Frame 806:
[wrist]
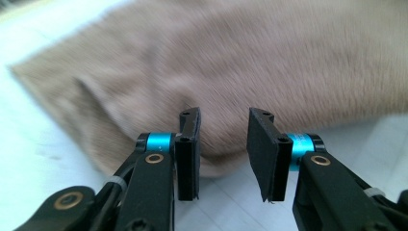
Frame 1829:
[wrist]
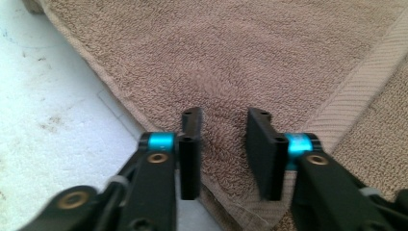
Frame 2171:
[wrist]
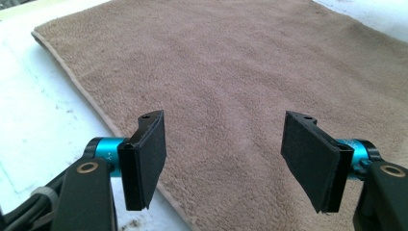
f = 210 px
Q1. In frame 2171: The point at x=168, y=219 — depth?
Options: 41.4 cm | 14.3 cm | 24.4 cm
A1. 14.3 cm

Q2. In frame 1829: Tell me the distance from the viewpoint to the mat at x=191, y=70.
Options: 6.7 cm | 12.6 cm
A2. 12.6 cm

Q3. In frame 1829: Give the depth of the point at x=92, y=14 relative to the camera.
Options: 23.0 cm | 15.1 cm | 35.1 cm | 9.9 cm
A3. 15.1 cm

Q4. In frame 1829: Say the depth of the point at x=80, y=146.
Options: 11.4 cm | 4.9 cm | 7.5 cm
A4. 11.4 cm

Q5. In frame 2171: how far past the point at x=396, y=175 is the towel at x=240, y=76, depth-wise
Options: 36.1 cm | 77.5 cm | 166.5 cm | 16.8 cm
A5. 16.8 cm

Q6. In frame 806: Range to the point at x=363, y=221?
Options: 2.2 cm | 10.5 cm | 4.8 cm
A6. 4.8 cm

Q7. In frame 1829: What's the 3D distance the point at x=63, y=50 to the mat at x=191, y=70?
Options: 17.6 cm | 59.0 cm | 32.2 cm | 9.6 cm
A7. 9.6 cm

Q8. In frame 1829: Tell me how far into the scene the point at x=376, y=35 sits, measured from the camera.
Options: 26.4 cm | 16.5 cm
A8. 16.5 cm

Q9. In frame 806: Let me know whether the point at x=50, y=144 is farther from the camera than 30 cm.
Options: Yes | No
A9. No

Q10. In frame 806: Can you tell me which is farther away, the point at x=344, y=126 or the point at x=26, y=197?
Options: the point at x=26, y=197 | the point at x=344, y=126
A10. the point at x=344, y=126

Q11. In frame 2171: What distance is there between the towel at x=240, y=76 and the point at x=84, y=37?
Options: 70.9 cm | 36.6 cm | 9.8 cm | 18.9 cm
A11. 18.9 cm

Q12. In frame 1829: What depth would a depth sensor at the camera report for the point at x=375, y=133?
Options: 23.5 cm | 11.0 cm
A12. 11.0 cm

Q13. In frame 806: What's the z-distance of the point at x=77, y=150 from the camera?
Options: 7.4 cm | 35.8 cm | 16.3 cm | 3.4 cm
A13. 16.3 cm

